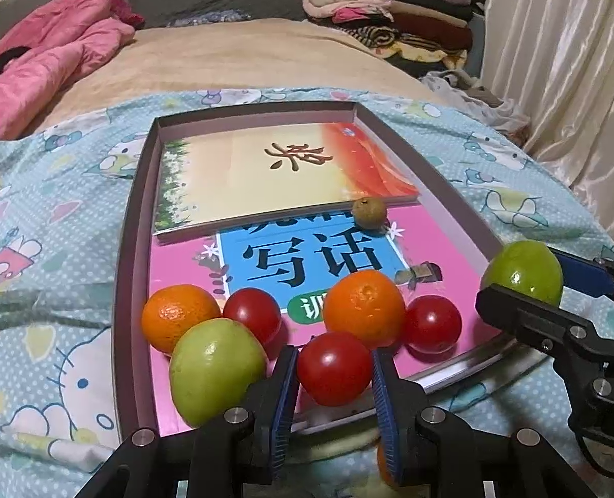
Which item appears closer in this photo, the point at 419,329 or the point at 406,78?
the point at 419,329

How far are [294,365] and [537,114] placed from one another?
5.433 ft

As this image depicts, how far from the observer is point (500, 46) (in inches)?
47.72

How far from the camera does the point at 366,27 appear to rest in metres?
1.22

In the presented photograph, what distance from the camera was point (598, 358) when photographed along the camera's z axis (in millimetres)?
67

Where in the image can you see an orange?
[382, 465]

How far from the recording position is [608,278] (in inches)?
4.23

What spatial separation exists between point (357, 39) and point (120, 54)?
3.422ft

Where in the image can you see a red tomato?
(335, 368)

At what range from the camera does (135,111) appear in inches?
13.19

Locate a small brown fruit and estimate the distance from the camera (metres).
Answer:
[369, 212], 0.208 metres

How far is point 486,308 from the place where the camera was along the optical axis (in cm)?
11.9

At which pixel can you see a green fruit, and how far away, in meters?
(215, 370), 0.100 meters

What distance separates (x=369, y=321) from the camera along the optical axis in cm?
13.3

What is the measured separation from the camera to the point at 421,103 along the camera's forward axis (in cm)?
44.0

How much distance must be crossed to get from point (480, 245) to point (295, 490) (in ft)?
0.62

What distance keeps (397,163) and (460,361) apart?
193 mm

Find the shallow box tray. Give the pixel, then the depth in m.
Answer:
[131,212], 0.180 m

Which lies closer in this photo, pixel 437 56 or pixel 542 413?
pixel 542 413

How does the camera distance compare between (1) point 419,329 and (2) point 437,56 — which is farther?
(2) point 437,56

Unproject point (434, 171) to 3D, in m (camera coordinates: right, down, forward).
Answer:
(0.103, -0.066, 0.239)

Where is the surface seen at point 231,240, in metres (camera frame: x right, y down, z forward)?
(-0.050, -0.006, 0.203)
